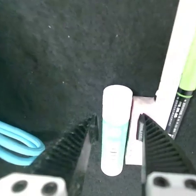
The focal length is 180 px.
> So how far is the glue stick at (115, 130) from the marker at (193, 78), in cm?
Approximately 6.5 centimeters.
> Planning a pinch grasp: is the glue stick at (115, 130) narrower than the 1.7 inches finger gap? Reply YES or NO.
YES
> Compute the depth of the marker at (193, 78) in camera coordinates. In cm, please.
The marker at (193, 78) sits about 11.8 centimeters away.
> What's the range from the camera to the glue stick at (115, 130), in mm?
It's about 137 millimeters away.
